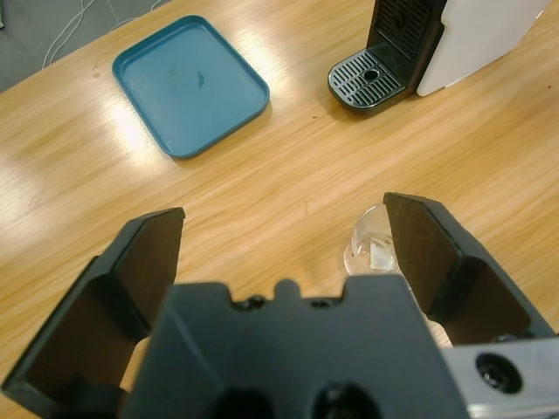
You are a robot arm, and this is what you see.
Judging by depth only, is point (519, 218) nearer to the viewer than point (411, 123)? yes
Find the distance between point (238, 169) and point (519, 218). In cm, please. 33.6
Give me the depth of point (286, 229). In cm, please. 31.0
